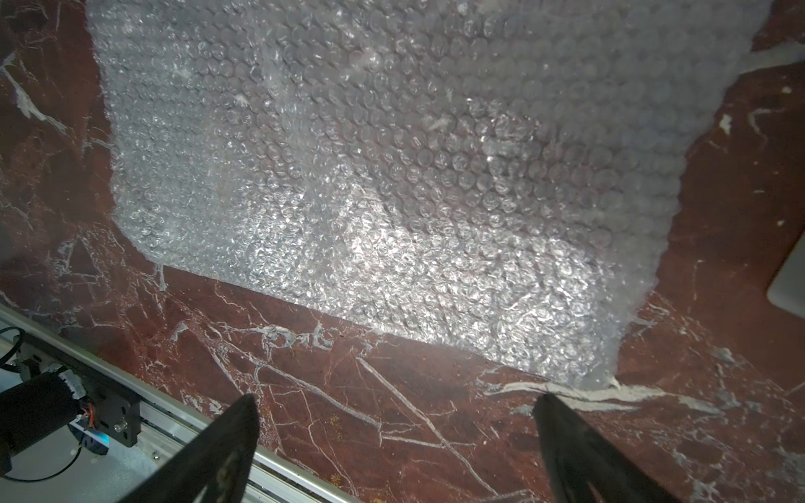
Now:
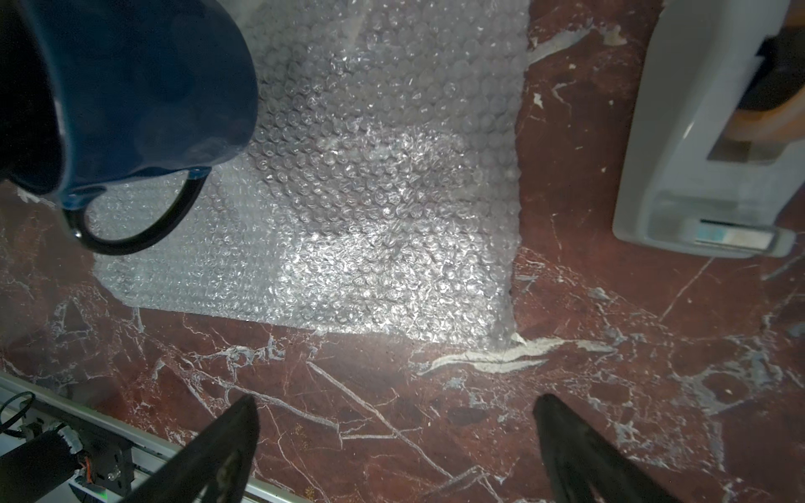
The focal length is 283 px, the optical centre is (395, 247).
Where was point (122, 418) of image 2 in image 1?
[132, 371]
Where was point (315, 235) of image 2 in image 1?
[400, 229]
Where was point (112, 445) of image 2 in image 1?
[120, 396]
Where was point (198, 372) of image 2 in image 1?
[227, 343]
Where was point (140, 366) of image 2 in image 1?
[158, 324]
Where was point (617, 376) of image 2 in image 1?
[714, 438]
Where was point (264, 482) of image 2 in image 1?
[286, 461]
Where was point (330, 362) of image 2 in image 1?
[384, 363]
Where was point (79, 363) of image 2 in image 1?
[85, 308]
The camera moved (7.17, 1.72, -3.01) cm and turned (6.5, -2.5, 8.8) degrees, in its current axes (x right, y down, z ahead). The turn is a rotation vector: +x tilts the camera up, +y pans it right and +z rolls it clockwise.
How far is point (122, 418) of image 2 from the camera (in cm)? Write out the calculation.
Match in image 1: (132, 371)
Lens distortion: small, but non-square pixels can throw off triangulation
Depth by eye: about 34.1 cm
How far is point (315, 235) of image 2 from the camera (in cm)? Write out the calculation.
Match in image 1: (400, 229)
Lens distortion: small
With the camera's turn undone = (400, 229) rotated by (-6.5, 2.5, -8.8) degrees = (412, 260)
Disparity in x = 412 - 315 = 97 px
Pixels from centre = 412 - 395 = 17 px
Depth = (focal length * move right - pixels from centre * move ahead) / disparity = (283 * 7.17 - 17 * (-3.01)) / 97 = (2029.11 - (-51.17)) / 97 = 2080.28 / 97 = 21.4 cm
